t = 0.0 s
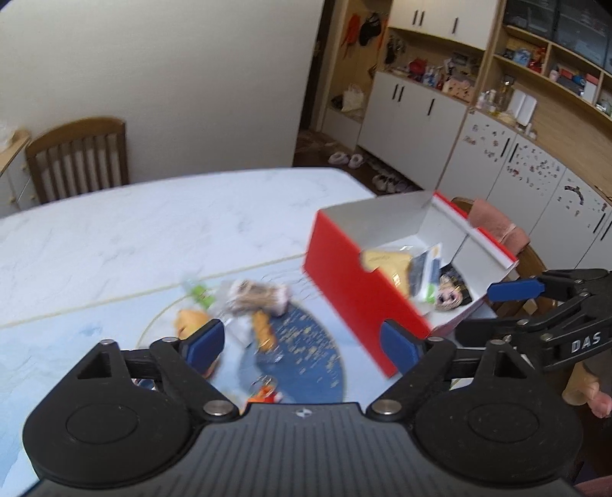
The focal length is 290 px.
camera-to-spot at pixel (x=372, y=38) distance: 230 cm.
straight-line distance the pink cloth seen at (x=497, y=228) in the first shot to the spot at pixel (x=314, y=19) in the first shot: 118 cm.
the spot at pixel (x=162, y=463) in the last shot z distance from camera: 4 cm.
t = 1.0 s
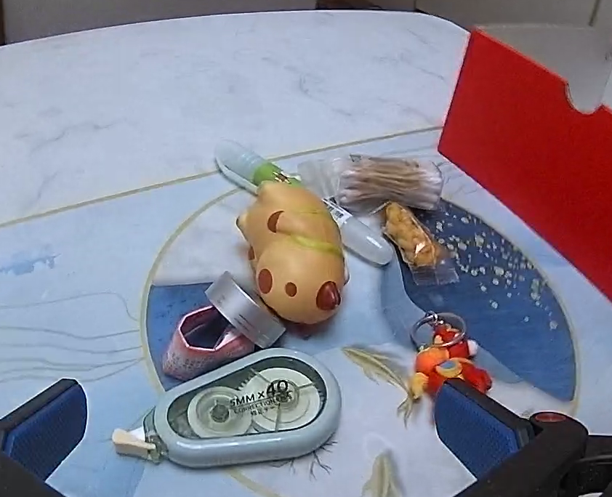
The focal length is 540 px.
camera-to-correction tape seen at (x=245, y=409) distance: 22 cm.
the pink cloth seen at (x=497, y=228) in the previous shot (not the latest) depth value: 66 cm.
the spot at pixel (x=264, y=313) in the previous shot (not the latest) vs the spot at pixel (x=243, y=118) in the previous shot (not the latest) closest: The spot at pixel (x=264, y=313) in the previous shot (not the latest).
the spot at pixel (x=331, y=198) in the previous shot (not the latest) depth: 61 cm.
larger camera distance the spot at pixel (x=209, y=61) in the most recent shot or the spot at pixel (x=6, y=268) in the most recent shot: The spot at pixel (x=209, y=61) in the most recent shot.
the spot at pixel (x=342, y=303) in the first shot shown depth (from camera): 37 cm.
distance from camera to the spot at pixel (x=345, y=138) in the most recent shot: 43 cm.
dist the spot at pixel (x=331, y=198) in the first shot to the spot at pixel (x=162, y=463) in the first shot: 60 cm.
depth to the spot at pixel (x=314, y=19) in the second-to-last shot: 100 cm.
